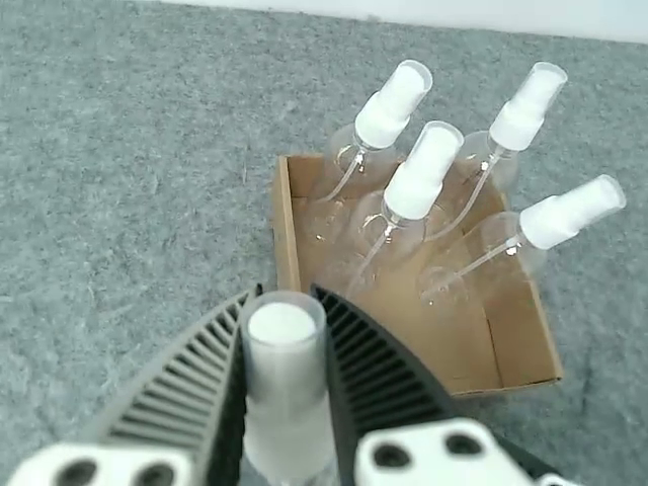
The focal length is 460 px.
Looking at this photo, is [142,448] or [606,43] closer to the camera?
[142,448]

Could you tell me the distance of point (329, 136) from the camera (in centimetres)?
41.5

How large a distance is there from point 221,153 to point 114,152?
0.08 metres

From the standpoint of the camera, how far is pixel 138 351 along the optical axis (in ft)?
0.99

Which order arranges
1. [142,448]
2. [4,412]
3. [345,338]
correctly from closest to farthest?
[142,448] → [345,338] → [4,412]

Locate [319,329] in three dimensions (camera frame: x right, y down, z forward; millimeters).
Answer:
(-1, 20, 111)

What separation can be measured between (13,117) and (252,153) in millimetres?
191

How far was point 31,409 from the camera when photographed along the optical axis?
0.919ft

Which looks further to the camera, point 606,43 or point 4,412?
point 606,43

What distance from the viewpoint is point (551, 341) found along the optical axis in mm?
313

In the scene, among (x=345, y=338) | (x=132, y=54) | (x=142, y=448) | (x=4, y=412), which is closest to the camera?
(x=142, y=448)

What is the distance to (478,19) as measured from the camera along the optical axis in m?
0.53

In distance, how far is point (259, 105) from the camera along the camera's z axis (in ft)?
1.37

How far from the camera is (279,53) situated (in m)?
0.46

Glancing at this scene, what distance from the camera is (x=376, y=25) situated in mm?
500

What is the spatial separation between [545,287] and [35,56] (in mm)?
488

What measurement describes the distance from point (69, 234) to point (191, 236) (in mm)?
84

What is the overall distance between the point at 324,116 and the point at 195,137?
118 mm

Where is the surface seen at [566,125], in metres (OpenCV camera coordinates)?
(0.260, -0.130, 0.490)

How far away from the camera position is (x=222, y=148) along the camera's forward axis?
1.268 feet

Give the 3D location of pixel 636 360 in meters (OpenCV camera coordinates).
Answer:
(0.256, 0.094, 0.374)

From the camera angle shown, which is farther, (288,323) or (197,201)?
(197,201)

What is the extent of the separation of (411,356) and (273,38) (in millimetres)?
439
